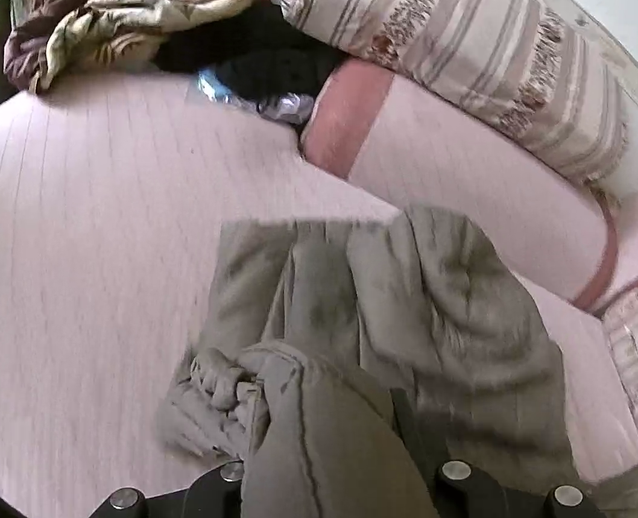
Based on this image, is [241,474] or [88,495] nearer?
[241,474]

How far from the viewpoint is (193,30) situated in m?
0.635

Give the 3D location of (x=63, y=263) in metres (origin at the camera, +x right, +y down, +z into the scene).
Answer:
(-0.268, -0.004, 0.321)

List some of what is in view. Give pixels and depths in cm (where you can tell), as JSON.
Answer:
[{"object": "pink mattress", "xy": [46, 262], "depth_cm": 31.3}, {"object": "grey-olive jacket", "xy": [379, 311]}, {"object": "bolster", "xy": [509, 66], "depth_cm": 57.5}]

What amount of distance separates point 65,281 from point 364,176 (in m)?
0.534

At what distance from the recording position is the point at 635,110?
65.2 cm

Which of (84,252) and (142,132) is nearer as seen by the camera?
(84,252)

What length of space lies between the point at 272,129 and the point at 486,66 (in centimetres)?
41.6

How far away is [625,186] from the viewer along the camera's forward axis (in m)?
0.821

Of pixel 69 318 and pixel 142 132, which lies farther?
pixel 142 132

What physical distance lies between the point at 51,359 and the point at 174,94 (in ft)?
1.703

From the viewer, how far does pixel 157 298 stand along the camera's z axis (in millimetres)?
346

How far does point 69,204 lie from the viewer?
1.225 feet

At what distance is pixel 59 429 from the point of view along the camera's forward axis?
8.62 inches

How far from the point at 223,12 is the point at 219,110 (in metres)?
0.221

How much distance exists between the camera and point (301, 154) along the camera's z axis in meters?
0.707

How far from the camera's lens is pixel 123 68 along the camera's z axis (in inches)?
23.20

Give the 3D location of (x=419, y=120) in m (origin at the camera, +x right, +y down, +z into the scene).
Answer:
(0.181, -0.261, 0.641)
